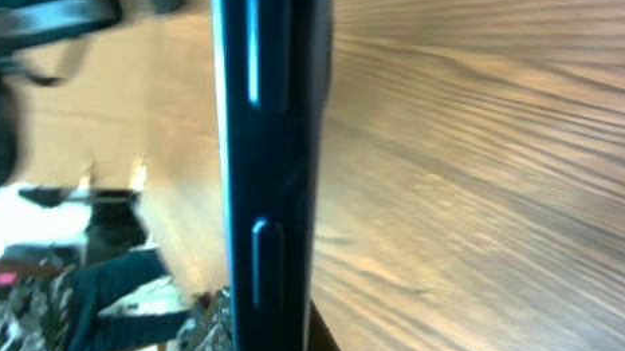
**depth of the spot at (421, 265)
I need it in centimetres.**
Around 31 centimetres

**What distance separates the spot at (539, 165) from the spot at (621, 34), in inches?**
Around 3 inches

